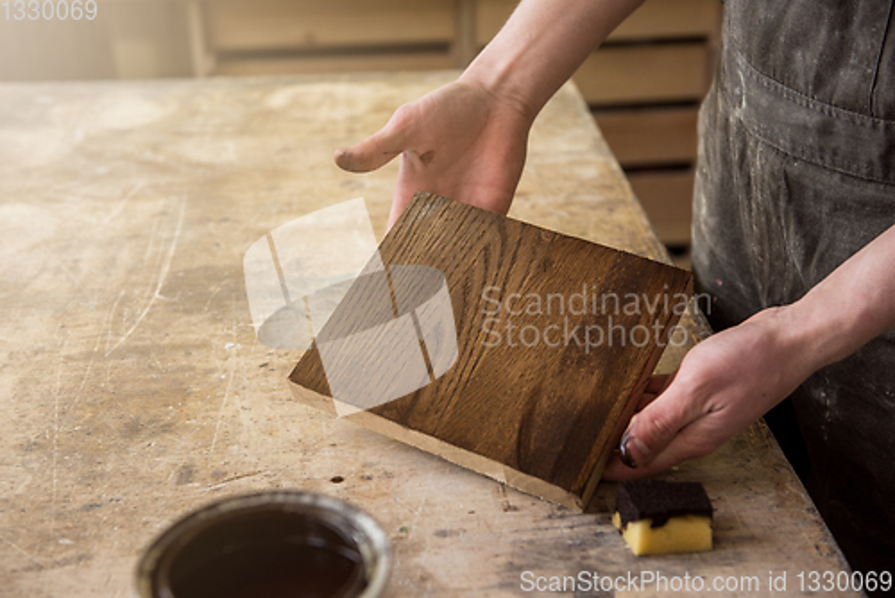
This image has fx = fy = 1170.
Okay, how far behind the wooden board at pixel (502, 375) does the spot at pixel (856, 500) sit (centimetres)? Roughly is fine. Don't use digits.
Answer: fourteen centimetres
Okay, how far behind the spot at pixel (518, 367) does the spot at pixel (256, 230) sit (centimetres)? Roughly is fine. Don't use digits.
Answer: thirty-four centimetres
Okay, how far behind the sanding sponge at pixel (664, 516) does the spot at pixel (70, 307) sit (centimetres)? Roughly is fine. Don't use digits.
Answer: twenty-eight centimetres
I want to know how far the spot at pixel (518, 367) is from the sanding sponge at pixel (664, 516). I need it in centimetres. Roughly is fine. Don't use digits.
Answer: fifteen centimetres
